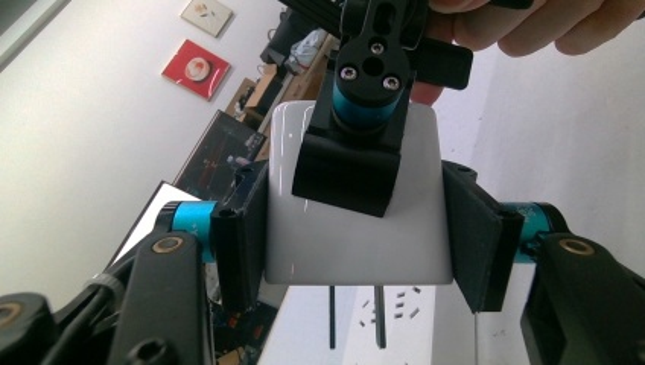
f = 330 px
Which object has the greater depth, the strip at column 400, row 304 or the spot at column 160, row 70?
the spot at column 160, row 70
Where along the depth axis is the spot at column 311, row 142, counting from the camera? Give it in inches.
3.6 in
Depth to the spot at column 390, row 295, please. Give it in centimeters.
21.1 cm
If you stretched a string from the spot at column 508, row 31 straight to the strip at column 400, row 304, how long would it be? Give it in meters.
0.152 m
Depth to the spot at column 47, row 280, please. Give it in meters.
2.275 m
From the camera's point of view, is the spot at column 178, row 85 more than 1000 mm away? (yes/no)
yes
